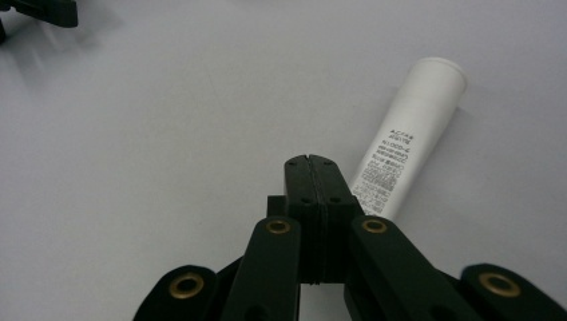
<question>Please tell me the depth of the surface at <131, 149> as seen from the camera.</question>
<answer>0.177 m</answer>
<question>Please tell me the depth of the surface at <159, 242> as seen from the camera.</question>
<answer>0.142 m</answer>
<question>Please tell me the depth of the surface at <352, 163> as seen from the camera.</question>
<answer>0.133 m</answer>
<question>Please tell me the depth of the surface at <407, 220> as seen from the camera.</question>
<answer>0.115 m</answer>
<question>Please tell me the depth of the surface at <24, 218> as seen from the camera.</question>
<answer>0.175 m</answer>
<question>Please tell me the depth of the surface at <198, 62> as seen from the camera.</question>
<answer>0.198 m</answer>
